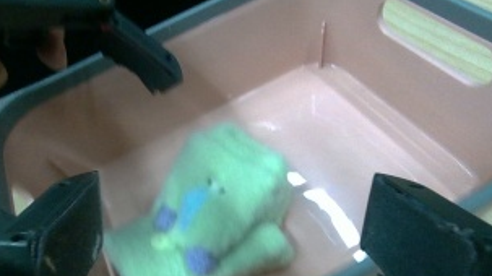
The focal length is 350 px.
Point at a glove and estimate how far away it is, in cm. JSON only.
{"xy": [211, 210], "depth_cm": 19.0}
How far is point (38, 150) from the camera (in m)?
0.243
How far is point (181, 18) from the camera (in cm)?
23.5
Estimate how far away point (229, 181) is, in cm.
19.6
